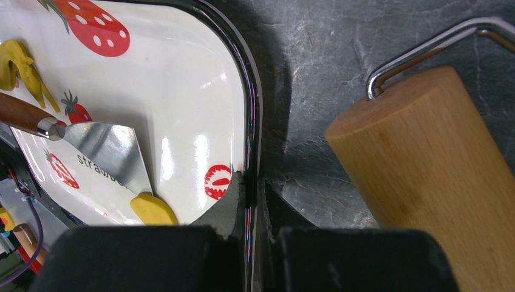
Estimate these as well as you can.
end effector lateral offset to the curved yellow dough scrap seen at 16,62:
8.7 in to the left
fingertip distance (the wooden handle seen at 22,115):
9.1 in
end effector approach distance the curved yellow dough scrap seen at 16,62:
5.2 in
